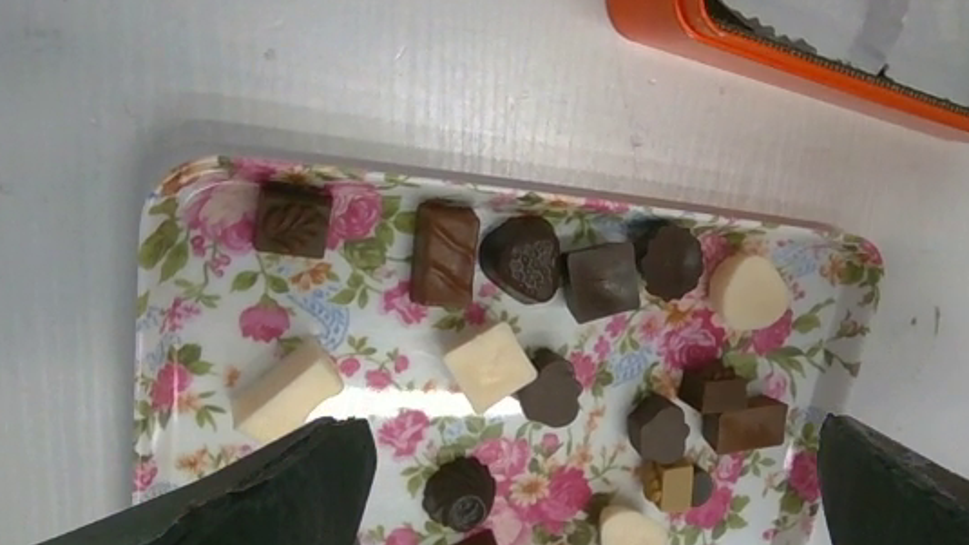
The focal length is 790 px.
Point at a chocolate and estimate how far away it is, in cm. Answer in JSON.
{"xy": [518, 250], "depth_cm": 28.1}
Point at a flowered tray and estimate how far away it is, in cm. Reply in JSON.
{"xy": [230, 303], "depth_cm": 26.2}
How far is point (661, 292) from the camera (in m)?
0.31
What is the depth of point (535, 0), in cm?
27.2
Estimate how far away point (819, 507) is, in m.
0.39
